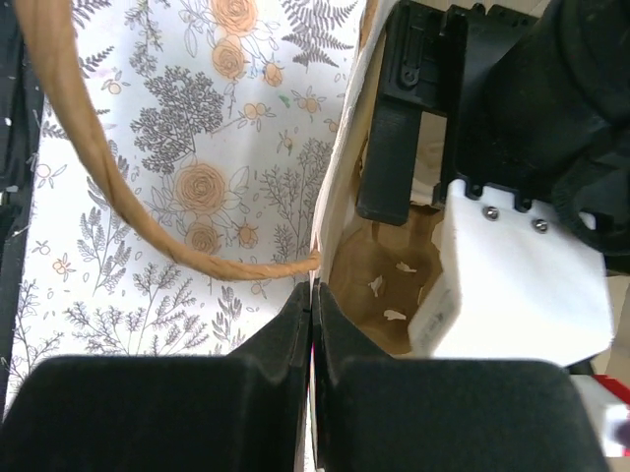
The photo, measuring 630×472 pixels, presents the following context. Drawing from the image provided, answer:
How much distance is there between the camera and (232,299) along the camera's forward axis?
0.33 meters

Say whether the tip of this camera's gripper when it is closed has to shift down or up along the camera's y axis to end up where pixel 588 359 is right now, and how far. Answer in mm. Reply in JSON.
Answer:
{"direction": "down", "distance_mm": 21}

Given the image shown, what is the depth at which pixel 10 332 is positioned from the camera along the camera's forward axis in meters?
0.25

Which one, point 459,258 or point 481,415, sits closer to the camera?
point 481,415

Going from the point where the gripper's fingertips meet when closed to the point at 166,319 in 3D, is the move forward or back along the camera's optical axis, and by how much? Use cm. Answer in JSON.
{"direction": "forward", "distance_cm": 15.3}

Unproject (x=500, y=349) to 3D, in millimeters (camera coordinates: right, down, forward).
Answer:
(60, 36, 125)

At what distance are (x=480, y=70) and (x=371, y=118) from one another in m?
0.05

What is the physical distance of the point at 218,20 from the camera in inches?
11.83

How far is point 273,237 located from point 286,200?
0.118 ft

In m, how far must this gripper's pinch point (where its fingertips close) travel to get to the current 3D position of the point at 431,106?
0.10

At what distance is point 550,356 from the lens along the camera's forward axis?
12.5cm

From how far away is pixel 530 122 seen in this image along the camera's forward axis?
0.13 meters

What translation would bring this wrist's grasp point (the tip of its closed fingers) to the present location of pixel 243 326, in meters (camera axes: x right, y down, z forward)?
(-0.061, 0.057, 0.188)

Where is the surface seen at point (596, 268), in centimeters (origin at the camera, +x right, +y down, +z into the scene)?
(10.1, 1.0, 13.7)

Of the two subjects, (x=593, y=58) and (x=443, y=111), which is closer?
(x=593, y=58)

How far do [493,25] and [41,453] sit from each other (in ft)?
0.62

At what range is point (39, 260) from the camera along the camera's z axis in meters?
0.25

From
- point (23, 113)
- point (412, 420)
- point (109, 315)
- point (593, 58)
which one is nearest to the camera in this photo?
point (412, 420)

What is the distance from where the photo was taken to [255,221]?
0.33 m

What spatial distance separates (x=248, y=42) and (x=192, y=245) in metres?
0.17

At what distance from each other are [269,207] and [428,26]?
203 millimetres

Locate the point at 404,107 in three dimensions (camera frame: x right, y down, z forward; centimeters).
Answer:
(3.9, -5.8, 16.9)

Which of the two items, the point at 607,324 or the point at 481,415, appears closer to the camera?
the point at 481,415

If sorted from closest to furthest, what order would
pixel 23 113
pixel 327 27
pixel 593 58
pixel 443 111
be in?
pixel 593 58 < pixel 443 111 < pixel 23 113 < pixel 327 27

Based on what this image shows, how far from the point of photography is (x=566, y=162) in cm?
13.3

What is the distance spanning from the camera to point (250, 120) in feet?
1.06

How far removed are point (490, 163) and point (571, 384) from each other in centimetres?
12.7
